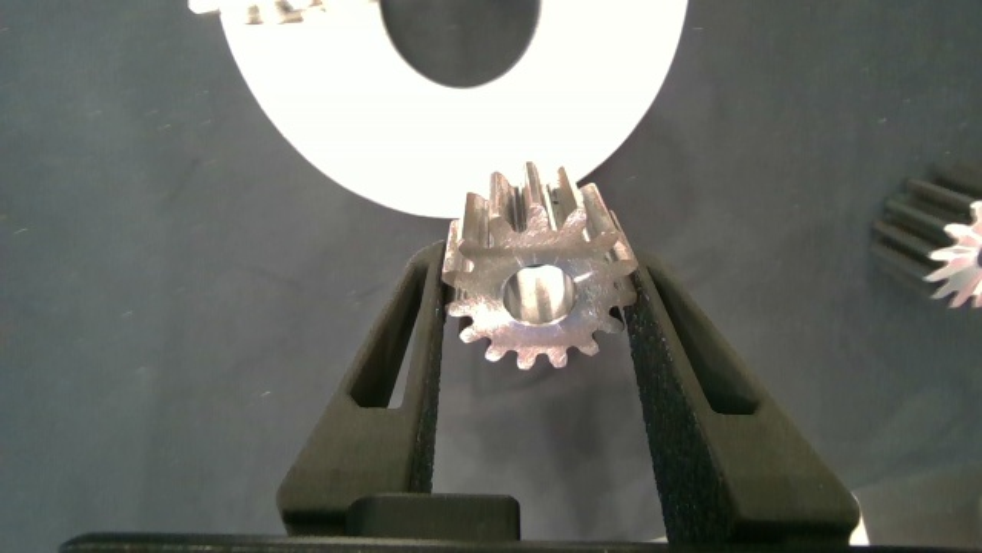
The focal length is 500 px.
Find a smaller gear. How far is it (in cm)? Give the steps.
Location: (534, 283)
Edges: (491, 183), (572, 346)
Size in the image = sqrt((572 - 491)^2 + (346 - 183)^2) = 182 px
Physical size: about 4.2 cm
Distance = focal length * physical size / size in the image = 500 * 4.2 / 182 = 11.5 cm
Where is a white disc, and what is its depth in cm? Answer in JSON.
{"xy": [307, 109], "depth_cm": 15.8}
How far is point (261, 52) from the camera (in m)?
0.149
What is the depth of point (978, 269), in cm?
18.7
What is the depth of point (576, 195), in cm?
10.5
